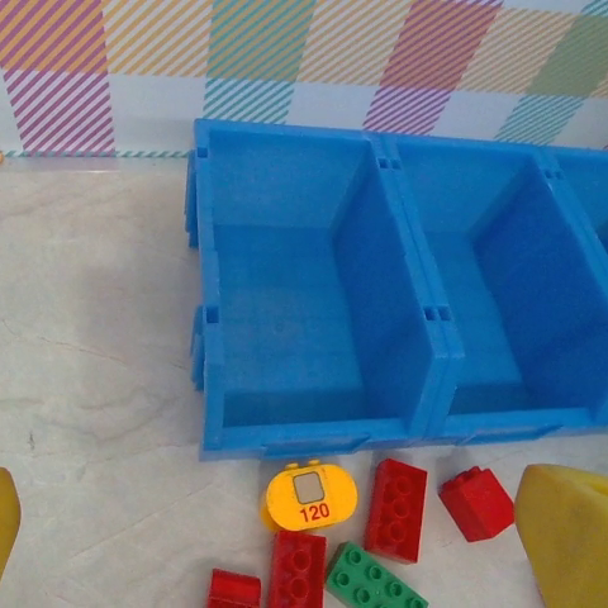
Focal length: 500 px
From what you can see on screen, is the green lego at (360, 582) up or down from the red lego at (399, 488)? down
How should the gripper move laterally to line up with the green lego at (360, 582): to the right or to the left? right
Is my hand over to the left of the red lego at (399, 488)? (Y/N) Y
